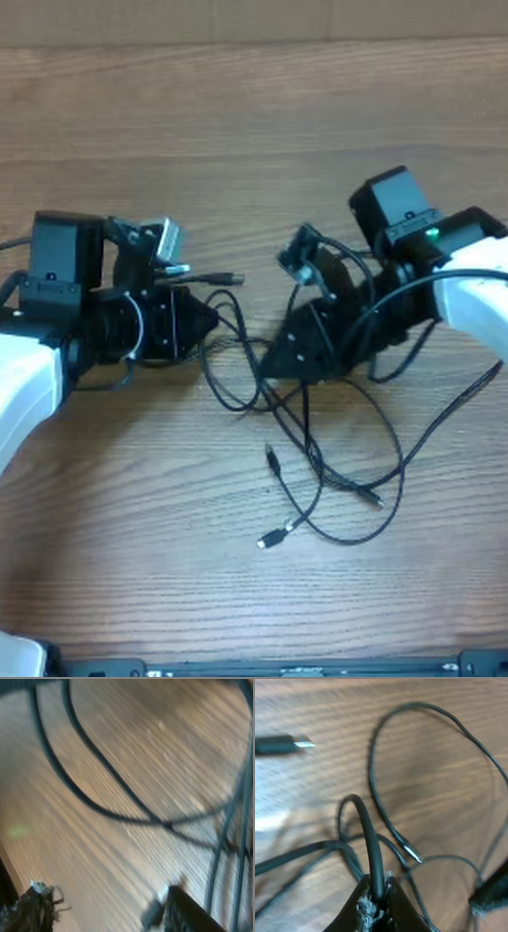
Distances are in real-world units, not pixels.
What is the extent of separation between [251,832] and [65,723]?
7.06 inches

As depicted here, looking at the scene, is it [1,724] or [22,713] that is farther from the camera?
[1,724]

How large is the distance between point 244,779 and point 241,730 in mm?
25

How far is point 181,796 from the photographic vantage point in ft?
0.621

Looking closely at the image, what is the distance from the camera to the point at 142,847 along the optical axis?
219 millimetres

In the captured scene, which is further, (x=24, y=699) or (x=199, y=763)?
(x=24, y=699)

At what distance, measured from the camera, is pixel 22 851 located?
357 millimetres

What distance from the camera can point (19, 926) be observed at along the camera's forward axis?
0.066 metres

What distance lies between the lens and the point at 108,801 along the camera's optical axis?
238mm

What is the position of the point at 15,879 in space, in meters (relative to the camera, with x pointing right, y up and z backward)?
(-0.139, -0.092, -0.379)

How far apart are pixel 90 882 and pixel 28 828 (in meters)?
0.113

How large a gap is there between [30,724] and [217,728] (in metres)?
0.210

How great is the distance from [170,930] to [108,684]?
7.24 inches

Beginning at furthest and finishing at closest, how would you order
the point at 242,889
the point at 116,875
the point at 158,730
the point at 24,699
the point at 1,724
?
the point at 1,724 > the point at 24,699 > the point at 116,875 > the point at 158,730 > the point at 242,889

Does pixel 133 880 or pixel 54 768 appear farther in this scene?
pixel 54 768

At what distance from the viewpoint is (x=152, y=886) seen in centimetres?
21.6

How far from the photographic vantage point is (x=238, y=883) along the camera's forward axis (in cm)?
17.0

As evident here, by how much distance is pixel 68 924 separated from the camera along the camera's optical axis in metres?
0.303

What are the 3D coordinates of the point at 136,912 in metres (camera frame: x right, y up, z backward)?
(0.007, -0.079, -0.231)

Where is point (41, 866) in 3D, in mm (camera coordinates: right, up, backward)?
(-91, -65, -327)

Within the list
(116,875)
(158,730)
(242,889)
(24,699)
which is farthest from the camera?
(24,699)

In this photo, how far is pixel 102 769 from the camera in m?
0.238

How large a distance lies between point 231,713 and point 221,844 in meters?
0.071
